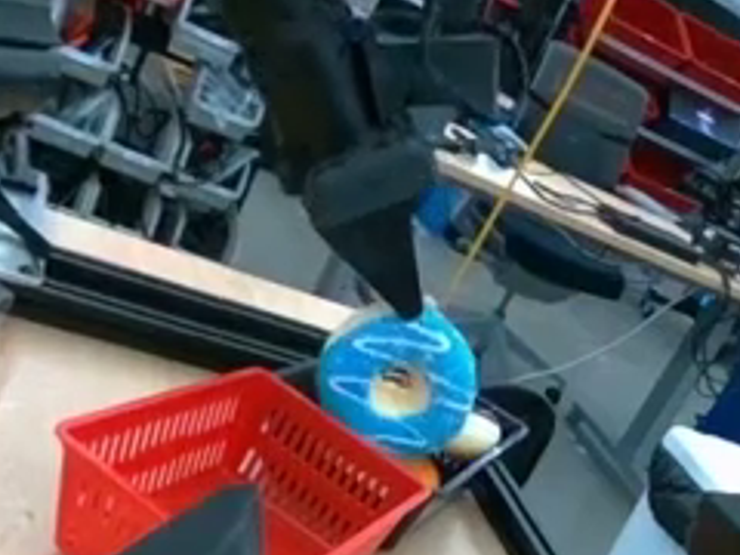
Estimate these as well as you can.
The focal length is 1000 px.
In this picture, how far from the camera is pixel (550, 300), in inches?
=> 126.9 inches
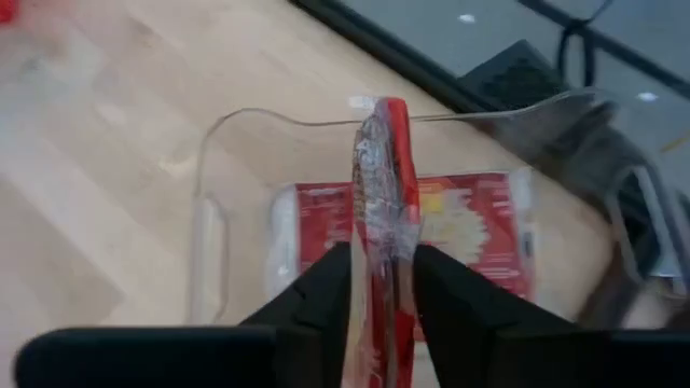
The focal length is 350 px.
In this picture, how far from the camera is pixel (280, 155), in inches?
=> 12.2 inches
